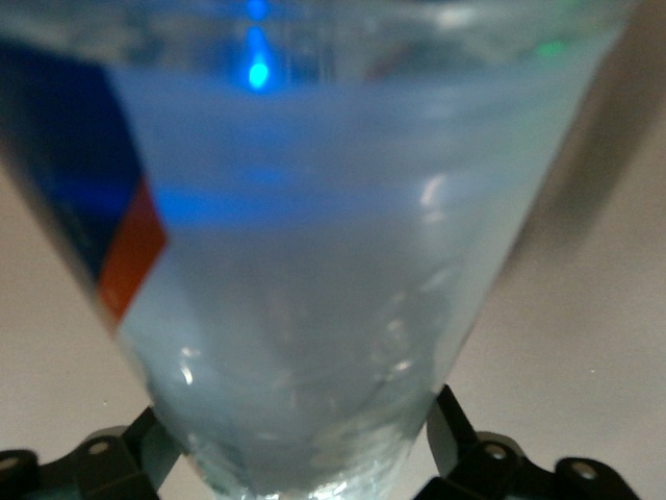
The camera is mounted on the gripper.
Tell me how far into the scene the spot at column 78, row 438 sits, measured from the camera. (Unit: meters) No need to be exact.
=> Roughly 0.27 meters.
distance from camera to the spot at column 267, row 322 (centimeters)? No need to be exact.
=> Roughly 15 centimeters.
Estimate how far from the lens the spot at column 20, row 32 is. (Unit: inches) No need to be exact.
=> Roughly 4 inches.
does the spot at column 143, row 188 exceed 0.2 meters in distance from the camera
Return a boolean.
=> False
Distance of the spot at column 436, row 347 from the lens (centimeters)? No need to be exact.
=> Roughly 18 centimeters.
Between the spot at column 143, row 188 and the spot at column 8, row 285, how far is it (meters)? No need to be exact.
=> Roughly 0.08 meters.
